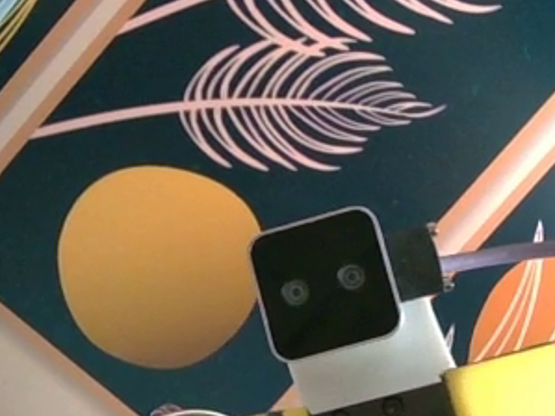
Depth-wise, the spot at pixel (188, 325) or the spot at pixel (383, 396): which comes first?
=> The spot at pixel (383, 396).
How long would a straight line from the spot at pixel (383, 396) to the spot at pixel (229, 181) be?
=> 43.9 cm.
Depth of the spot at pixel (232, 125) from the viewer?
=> 63.5 cm.
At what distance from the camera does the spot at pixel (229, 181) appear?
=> 63.8 cm.
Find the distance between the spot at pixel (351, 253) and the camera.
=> 22.4 cm.
